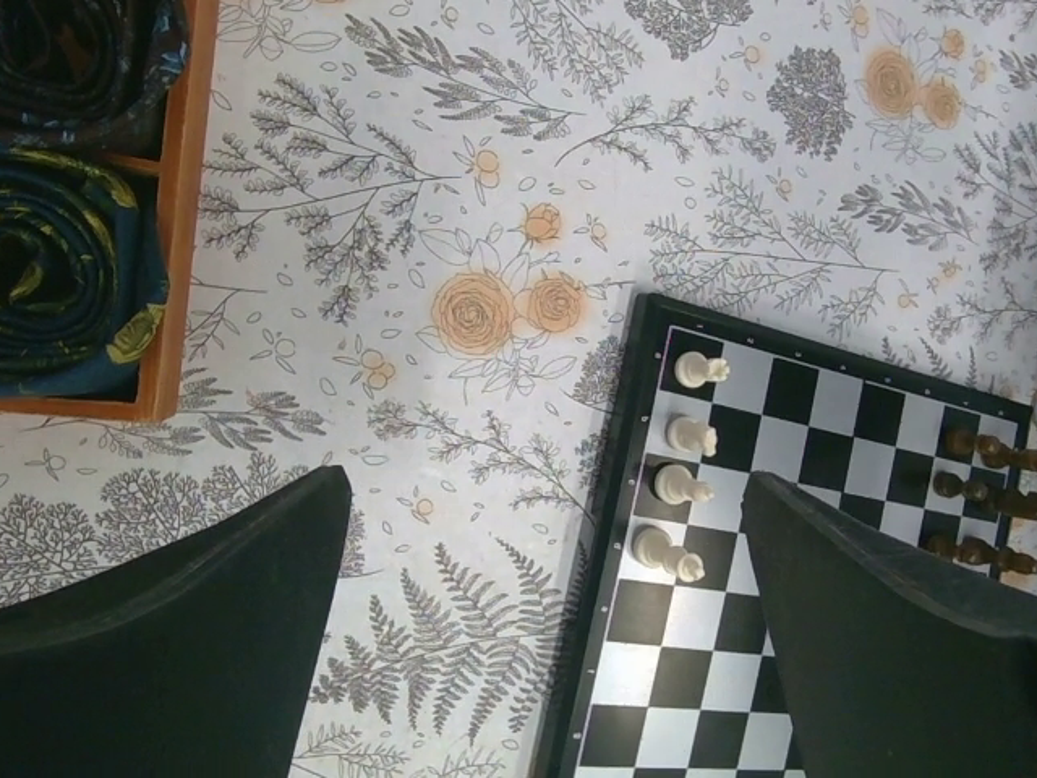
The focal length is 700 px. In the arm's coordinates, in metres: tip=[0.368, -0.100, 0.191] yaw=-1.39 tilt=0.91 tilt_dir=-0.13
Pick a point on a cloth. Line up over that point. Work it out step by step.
Cloth: at (18, 279)
Where the gripper would land: (409, 429)
Offset right in the picture ≈ -0.138 m
Offset up in the picture ≈ 0.057 m
Picture right, in the arm's axes = (cos(yaw), sin(yaw)) = (cos(-1.39), sin(-1.39)) = (0.180, -0.984)
Picture up, in the arm's axes = (-sin(yaw), cos(yaw)) = (0.984, 0.180)
Move = offset right * picture right + offset up * picture up = -0.138 * (0.180, -0.984) + 0.057 * (0.984, 0.180) = (0.031, 0.146) m
Goal = tip + move = (0.368, -0.100) + (0.031, 0.146) = (0.399, 0.046) m
Distance to move = sqrt(0.031^2 + 0.146^2) = 0.149 m
Lined up to begin with (within 0.02 m)? 0.149 >= 0.02, so no
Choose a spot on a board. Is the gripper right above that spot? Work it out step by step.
Board: at (668, 709)
Where the gripper would land: (409, 429)
Offset right in the picture ≈ 0.129 m
Offset up in the picture ≈ -0.146 m
Picture right, in the arm's axes = (cos(yaw), sin(yaw)) = (cos(-1.39), sin(-1.39)) = (0.180, -0.984)
Picture up, in the arm's axes = (-sin(yaw), cos(yaw)) = (0.984, 0.180)
Move = offset right * picture right + offset up * picture up = 0.129 * (0.180, -0.984) + (-0.146) * (0.984, 0.180) = (-0.120, -0.153) m
Goal = tip + move = (0.368, -0.100) + (-0.120, -0.153) = (0.248, -0.253) m
Distance to move = sqrt((-0.120)^2 + (-0.153)^2) = 0.194 m
Lined up (within 0.02 m)? 0.194 >= 0.02, so no
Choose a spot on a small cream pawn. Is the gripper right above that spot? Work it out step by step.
Small cream pawn: at (700, 371)
Where the gripper would land: (409, 429)
Offset right in the picture ≈ 0.138 m
Offset up in the picture ≈ 0.027 m
Picture right, in the arm's axes = (cos(yaw), sin(yaw)) = (cos(-1.39), sin(-1.39)) = (0.180, -0.984)
Picture up, in the arm's axes = (-sin(yaw), cos(yaw)) = (0.984, 0.180)
Move = offset right * picture right + offset up * picture up = 0.138 * (0.180, -0.984) + 0.027 * (0.984, 0.180) = (0.051, -0.131) m
Goal = tip + move = (0.368, -0.100) + (0.051, -0.131) = (0.419, -0.231) m
Distance to move = sqrt(0.051^2 + (-0.131)^2) = 0.141 m
Lined up (within 0.02 m)? 0.141 >= 0.02, so no
